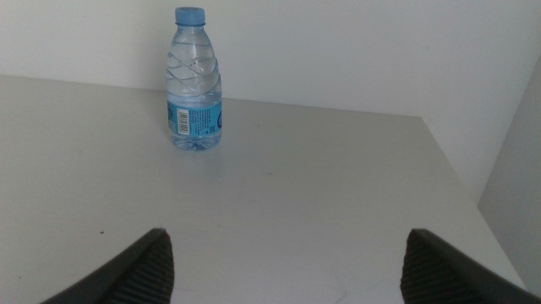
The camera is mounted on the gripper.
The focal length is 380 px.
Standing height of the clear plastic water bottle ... 16 cm
